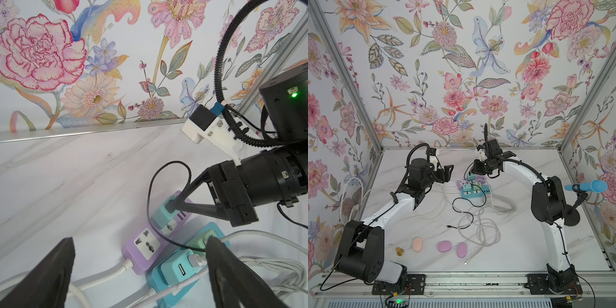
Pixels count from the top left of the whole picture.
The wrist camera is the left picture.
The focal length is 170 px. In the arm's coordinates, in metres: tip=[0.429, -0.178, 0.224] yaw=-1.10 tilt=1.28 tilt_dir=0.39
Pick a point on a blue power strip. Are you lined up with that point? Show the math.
Blue power strip: at (163, 286)
Spot straight below the gripper: (100, 303)
Gap right in the image ≈ 0.082 m
Gap up in the image ≈ 0.017 m
Image right, in the arm's axes = (cos(yaw), sin(yaw)) = (cos(-1.10), sin(-1.10)) = (0.454, -0.891)
Image up, in the arm's axes = (-sin(yaw), cos(yaw)) = (0.891, 0.454)
Move = gap right × image right + gap up × image up = 0.082 × (0.454, -0.891) + 0.017 × (0.891, 0.454) = (0.052, -0.065) m
Target = tip + move = (0.429, -0.178) + (0.052, -0.065) = (0.481, -0.243) m
Distance to move = √(0.052² + (-0.065)²) = 0.083 m
Lined up (within 0.02 m)? 0.083 ≥ 0.02, so no
